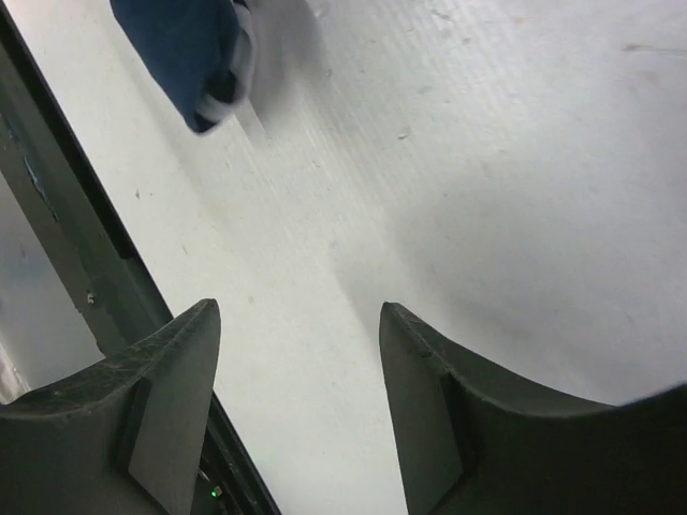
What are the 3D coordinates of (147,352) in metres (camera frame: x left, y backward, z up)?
(0.042, -0.097, -0.020)

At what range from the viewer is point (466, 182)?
159mm

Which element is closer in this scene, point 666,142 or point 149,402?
point 149,402

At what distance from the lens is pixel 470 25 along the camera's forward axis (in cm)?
14.0

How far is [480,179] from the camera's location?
0.511ft

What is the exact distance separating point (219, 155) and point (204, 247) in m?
0.061

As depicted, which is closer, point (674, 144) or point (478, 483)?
point (478, 483)

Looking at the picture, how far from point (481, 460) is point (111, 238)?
34.1 centimetres

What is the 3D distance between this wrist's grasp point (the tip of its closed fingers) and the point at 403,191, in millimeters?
62

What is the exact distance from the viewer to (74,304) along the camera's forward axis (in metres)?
0.419

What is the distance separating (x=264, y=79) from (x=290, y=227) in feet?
0.215

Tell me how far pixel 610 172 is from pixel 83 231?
1.184 feet

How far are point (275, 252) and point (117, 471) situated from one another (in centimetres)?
16.5

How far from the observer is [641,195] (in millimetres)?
131

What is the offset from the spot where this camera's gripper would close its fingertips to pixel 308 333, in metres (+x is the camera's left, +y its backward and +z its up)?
(0.003, -0.087, -0.020)

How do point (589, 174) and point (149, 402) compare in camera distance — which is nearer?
point (149, 402)

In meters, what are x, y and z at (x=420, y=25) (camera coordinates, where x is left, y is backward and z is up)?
(-0.024, -0.148, 0.073)

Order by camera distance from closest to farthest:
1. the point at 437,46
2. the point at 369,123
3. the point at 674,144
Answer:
the point at 674,144 → the point at 437,46 → the point at 369,123

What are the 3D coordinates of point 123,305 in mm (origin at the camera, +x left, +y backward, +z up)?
(176, -361, -38)

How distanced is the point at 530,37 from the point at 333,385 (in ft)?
0.576

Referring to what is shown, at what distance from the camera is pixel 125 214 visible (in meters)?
0.304

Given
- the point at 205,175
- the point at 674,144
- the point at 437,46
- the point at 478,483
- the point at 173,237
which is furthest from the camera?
the point at 173,237

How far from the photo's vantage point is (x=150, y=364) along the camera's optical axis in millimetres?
89

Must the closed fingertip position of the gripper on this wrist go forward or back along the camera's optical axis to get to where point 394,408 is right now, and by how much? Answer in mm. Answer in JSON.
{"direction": "back", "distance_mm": 23}

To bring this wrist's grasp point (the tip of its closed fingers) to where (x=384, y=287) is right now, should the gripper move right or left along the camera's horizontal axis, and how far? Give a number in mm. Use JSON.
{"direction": "right", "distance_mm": 32}

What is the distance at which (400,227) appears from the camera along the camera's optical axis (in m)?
0.181

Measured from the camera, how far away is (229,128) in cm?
21.6
